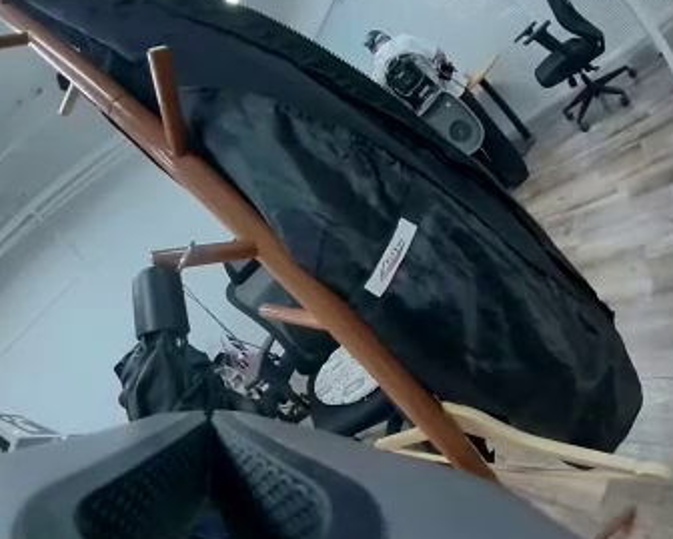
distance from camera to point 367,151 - 235mm
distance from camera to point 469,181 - 268mm
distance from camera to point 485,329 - 248mm
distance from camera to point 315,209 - 239mm
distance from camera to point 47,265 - 2077mm
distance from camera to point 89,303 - 2237mm
